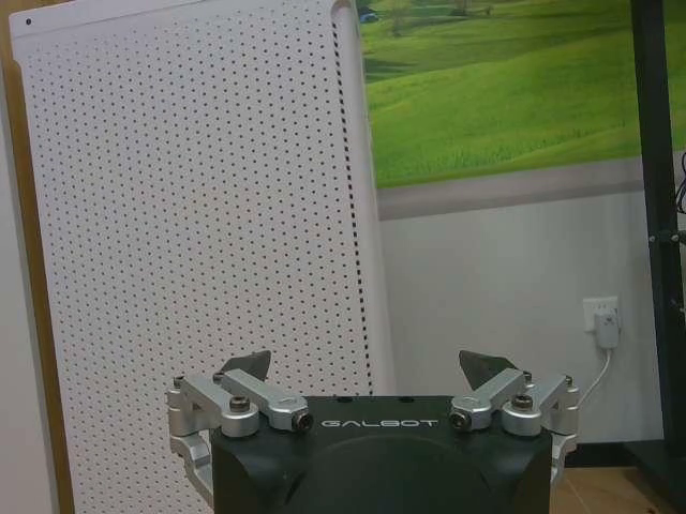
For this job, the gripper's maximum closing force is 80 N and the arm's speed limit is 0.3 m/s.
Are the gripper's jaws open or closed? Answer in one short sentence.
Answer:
The gripper's jaws are open.
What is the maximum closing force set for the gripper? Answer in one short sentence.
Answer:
The maximum closing force is 80 N.
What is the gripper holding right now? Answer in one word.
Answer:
Nothing
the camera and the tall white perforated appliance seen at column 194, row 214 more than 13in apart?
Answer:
Yes.
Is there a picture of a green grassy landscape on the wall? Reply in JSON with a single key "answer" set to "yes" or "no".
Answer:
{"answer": "yes"}
